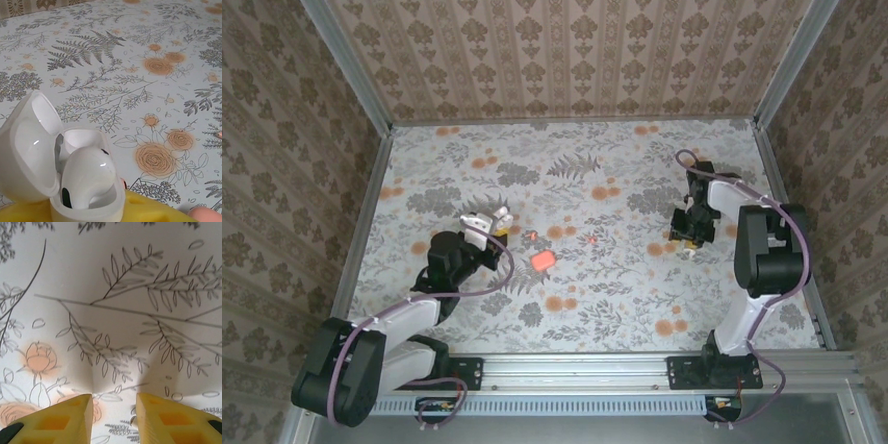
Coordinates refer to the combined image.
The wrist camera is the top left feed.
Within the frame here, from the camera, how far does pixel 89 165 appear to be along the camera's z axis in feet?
0.213

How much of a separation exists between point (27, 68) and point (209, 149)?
0.843ft

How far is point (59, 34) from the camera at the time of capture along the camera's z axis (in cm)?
42.2

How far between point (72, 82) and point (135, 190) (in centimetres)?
17.0

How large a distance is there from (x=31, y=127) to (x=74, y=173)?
2.1 centimetres

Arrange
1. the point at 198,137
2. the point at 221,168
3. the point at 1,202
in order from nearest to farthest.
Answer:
1. the point at 1,202
2. the point at 221,168
3. the point at 198,137

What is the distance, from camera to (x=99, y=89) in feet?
1.058

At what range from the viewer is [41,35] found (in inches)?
16.32

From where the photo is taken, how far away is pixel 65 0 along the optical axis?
0.551 m

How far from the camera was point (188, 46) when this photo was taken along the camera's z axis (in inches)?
16.93

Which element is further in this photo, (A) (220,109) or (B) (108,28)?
(B) (108,28)

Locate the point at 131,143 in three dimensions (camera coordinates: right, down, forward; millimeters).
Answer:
(21, 35, 261)

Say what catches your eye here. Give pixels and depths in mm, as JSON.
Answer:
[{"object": "tabletop", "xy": [178, 40], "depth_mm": 444}]

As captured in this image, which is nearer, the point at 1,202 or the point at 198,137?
the point at 1,202

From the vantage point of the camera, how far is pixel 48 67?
34.7cm

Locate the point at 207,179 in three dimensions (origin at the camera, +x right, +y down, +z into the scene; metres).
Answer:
(0.091, 0.065, 0.240)

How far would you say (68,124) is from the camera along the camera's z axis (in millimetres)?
270

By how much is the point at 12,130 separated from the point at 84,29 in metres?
0.411
